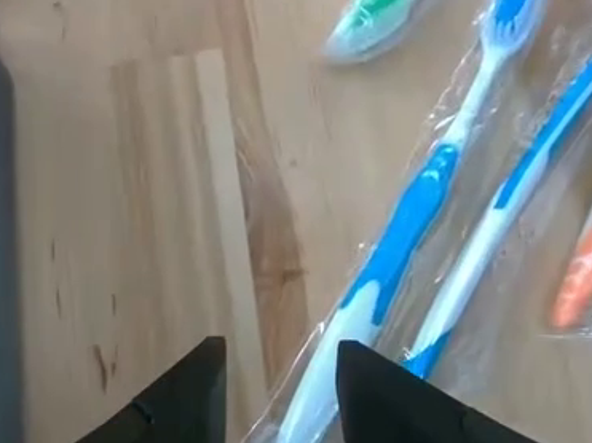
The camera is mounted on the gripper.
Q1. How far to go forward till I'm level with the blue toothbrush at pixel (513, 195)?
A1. About 5.7 centimetres, forward only.

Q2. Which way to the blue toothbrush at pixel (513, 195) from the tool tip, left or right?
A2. For the blue toothbrush at pixel (513, 195), it's right.

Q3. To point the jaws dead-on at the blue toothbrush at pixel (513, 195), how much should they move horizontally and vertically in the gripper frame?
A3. Go 7.3 centimetres right and 2.7 centimetres up.

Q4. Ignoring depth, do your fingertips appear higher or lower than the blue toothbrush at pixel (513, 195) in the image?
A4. In the image, the fingertips appear lower than the blue toothbrush at pixel (513, 195).

